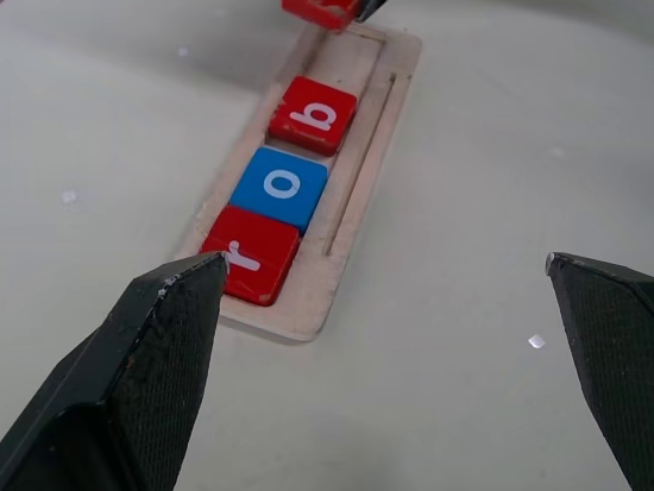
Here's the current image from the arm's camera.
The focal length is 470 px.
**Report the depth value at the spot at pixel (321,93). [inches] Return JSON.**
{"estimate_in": 8.0}

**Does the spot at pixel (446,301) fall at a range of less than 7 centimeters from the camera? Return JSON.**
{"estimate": false}

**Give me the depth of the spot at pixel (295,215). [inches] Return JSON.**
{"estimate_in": 6.8}

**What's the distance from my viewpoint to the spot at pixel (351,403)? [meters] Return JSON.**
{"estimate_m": 0.145}

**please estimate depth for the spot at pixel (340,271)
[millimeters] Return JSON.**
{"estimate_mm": 163}

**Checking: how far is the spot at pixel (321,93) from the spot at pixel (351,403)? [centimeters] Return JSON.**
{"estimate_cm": 12.9}

